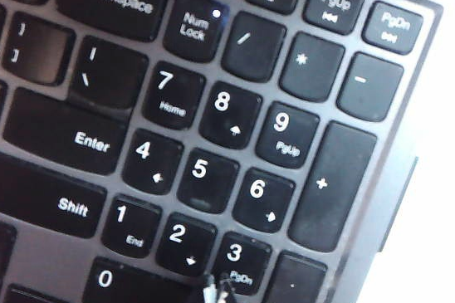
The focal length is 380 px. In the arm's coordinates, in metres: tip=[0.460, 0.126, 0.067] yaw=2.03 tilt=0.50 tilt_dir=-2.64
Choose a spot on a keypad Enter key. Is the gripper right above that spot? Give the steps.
Keypad Enter key: at (289, 299)
Where the gripper would land: (216, 263)
Gap right in the image ≈ 0.020 m
Gap up in the image ≈ -0.010 m
Image right, in the arm's axes = (cos(yaw), sin(yaw)) = (cos(2.03), sin(2.03)) = (-0.443, 0.896)
Image up, in the arm's axes = (-sin(yaw), cos(yaw)) = (-0.896, -0.443)
Move = gap right · image right + gap up · image up = 0.020 · (-0.443, 0.896) + (-0.010) · (-0.896, -0.443) = (0.000, 0.022) m
Goal = tip + move = (0.460, 0.126) + (0.000, 0.022) = (0.460, 0.148) m
Length of the move = √(0.000² + 0.022²) = 0.022 m
Lined up (within 0.02 m)? 0.022 ≥ 0.02, so no
